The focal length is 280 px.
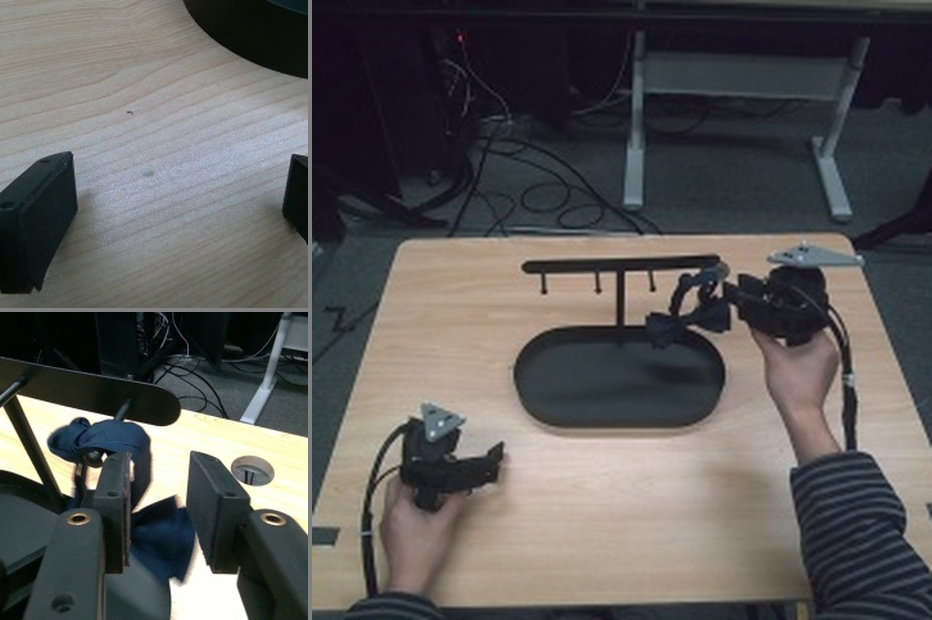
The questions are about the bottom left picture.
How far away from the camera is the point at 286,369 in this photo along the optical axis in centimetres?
174.7

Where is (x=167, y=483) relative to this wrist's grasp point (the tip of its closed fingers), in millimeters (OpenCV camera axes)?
(14, 12, 221)

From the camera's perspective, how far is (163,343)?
177.7 cm

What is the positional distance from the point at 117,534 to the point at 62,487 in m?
0.281

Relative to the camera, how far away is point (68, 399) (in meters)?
0.152

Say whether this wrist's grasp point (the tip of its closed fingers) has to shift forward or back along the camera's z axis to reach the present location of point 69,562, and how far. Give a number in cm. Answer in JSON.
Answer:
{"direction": "back", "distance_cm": 5.7}

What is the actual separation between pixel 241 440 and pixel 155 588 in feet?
0.739

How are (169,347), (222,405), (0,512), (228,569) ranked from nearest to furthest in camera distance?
(228,569) < (0,512) < (222,405) < (169,347)

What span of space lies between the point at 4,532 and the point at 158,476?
18.4 centimetres

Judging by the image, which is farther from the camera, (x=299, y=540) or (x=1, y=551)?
(x=1, y=551)

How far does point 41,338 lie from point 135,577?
1398mm

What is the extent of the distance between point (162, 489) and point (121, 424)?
0.223 meters

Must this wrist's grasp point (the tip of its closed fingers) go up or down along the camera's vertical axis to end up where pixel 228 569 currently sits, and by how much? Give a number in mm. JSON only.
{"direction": "down", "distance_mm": 23}

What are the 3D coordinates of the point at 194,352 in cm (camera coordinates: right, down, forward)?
(26.3, -74.7, 185.0)

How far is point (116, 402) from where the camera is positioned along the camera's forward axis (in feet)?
0.463

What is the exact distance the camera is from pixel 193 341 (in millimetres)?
1759

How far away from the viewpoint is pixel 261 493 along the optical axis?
0.318 metres

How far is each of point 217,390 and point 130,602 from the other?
60.77 inches

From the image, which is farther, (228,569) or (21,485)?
(21,485)

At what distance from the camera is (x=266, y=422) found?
4.619 ft

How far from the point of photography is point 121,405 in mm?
141

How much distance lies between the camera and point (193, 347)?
181.1 centimetres

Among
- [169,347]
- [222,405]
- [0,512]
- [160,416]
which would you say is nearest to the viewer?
[160,416]

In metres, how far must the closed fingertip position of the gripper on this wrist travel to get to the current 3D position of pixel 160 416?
0.041

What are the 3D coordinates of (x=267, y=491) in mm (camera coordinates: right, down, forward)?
(127, 28, 321)

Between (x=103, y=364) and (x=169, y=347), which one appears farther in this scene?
(x=169, y=347)

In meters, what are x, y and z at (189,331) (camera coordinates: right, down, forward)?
(0.218, -0.837, 1.751)
